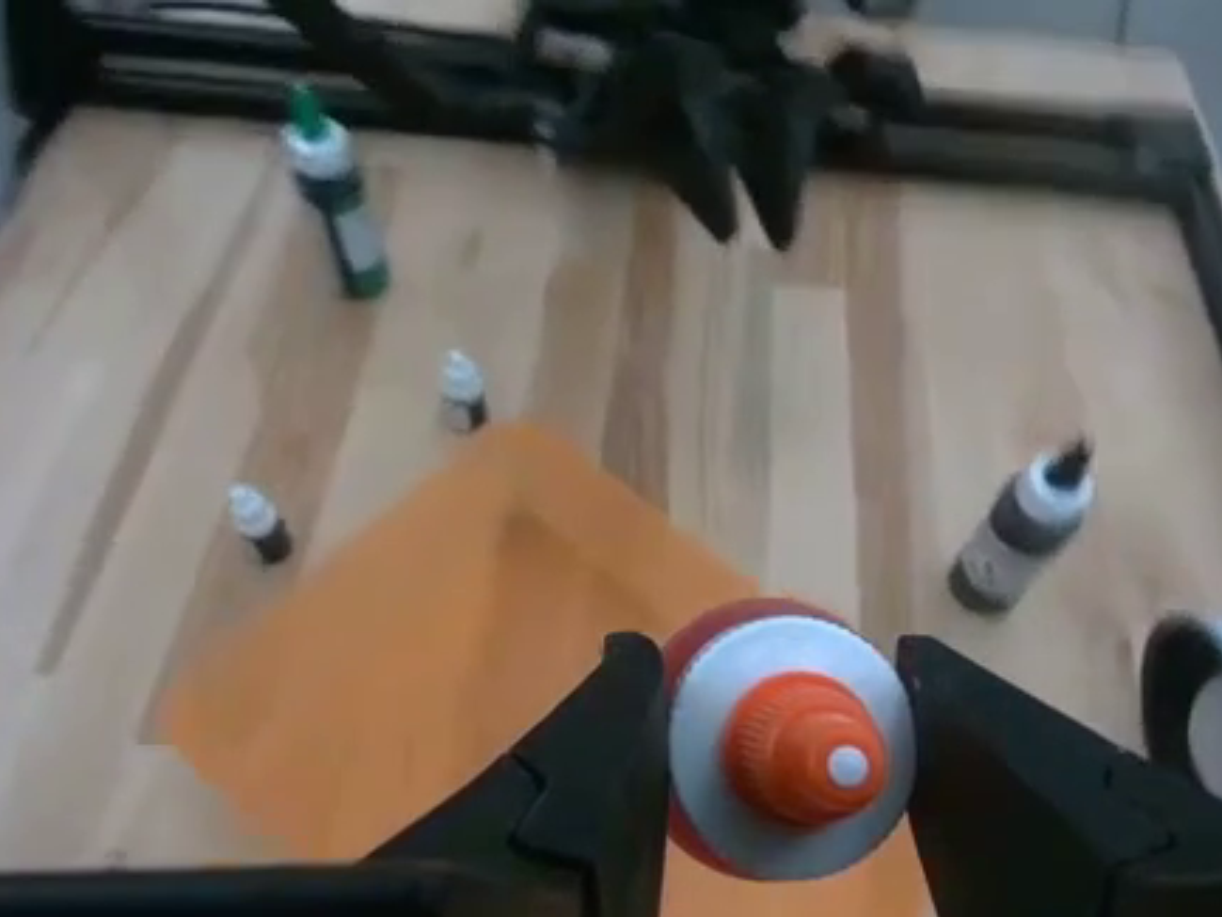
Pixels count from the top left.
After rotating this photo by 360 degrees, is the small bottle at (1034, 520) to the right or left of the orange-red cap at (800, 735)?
right
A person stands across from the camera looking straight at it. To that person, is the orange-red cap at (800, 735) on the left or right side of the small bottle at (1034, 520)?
right
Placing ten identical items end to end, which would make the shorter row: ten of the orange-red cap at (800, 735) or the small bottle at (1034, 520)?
the orange-red cap
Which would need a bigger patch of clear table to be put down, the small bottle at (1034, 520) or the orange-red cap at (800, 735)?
the small bottle
